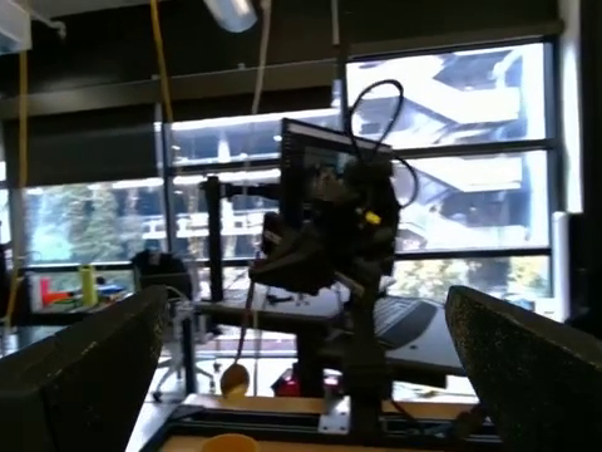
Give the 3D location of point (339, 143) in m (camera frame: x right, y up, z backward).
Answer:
(0.107, 0.238, -1.192)

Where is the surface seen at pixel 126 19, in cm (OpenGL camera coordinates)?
(-157.6, 185.5, -351.6)

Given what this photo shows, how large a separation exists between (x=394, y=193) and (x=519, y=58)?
3537 mm

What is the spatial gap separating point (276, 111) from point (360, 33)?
36.41 inches

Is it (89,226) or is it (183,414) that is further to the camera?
(89,226)

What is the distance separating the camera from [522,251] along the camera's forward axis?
136.22 inches

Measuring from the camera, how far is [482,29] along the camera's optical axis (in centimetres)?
331.5

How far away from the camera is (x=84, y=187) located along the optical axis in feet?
11.97

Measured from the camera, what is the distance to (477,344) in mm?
95

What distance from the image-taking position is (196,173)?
3.58m

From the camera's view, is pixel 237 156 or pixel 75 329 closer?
pixel 75 329

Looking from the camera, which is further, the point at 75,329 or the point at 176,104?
the point at 176,104

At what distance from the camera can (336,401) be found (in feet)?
2.72

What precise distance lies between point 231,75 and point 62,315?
2364mm

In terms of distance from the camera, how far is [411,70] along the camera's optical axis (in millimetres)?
3452

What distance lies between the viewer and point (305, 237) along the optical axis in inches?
18.58

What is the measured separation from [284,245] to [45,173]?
4029mm

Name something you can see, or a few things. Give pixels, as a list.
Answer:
- orange cup (232,441)
